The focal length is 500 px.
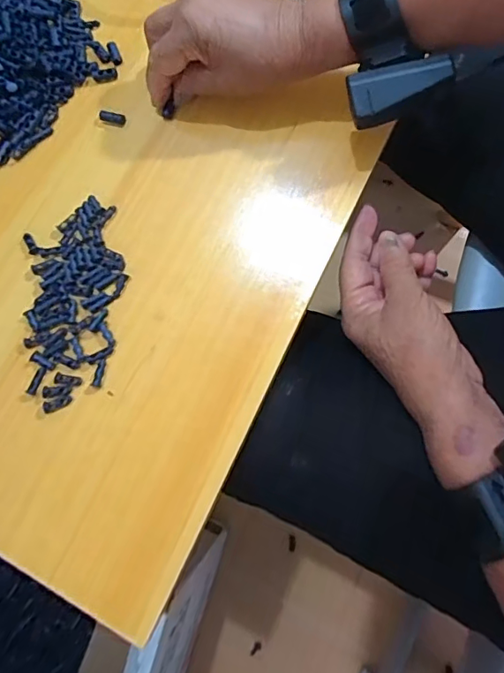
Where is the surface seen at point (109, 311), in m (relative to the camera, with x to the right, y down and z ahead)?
(-0.094, -0.024, 0.360)

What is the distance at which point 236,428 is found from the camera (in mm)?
341

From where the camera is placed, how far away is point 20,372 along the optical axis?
366 millimetres

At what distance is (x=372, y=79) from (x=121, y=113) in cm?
19.9

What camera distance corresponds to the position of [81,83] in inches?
14.81

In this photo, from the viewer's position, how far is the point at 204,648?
823 mm

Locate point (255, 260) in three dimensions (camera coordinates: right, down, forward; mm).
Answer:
(3, -58, 354)

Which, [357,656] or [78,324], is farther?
[357,656]

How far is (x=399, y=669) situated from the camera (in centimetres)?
76.9

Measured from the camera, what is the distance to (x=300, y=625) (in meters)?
0.807

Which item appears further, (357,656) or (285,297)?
(357,656)

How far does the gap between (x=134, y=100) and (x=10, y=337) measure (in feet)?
0.625

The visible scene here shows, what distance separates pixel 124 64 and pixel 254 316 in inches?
8.99

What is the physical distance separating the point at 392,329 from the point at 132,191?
20.8 centimetres

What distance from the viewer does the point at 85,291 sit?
1.185 ft

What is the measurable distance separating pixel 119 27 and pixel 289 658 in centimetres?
80.1

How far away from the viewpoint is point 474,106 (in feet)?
1.221

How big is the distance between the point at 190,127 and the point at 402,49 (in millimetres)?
168

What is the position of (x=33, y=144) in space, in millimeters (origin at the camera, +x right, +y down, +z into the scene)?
(-165, -150, 378)

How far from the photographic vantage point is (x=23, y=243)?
0.372 metres
